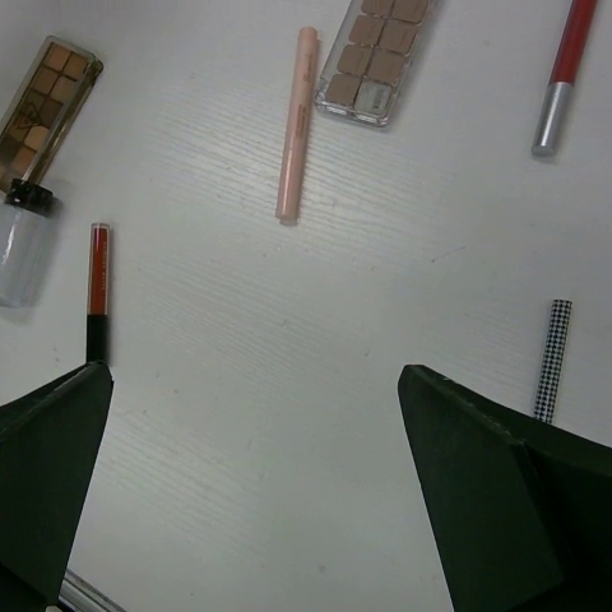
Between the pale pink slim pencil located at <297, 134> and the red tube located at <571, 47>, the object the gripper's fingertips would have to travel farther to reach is the red tube.
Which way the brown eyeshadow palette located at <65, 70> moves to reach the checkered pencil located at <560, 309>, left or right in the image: right.
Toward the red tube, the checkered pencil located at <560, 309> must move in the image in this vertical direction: up.
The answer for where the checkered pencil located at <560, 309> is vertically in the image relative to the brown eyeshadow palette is down.
